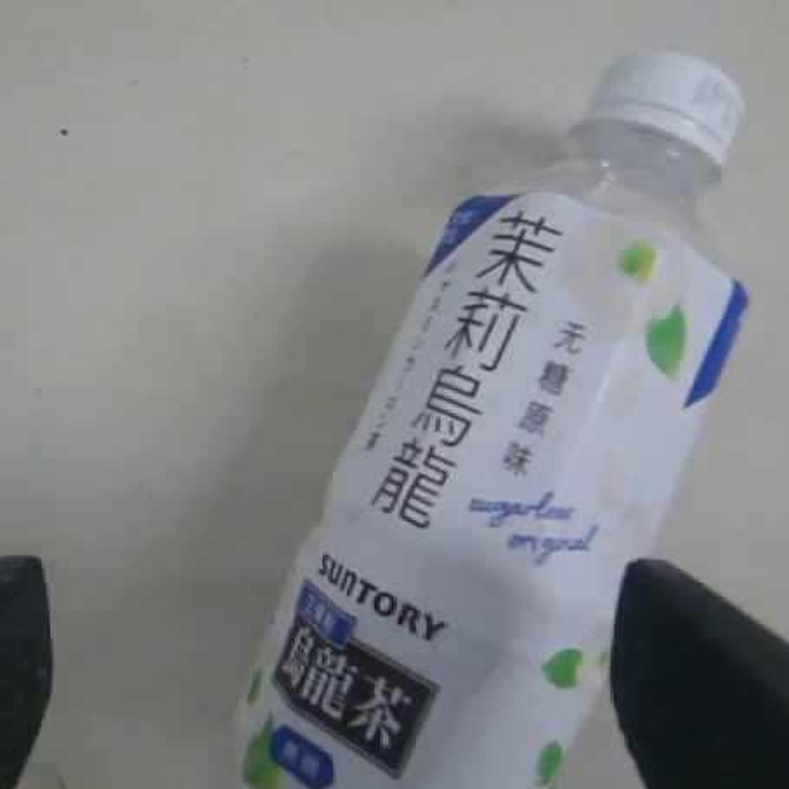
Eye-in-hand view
### From the wrist cam's point of view, where is the bottle located at (430,671) relative to the gripper's aim, horizontally and vertically? I need it in inches. Round it. Answer in a sentence.
The end effector points straight at the bottle located at (430,671) after shifting 1 in right and 1 in down.

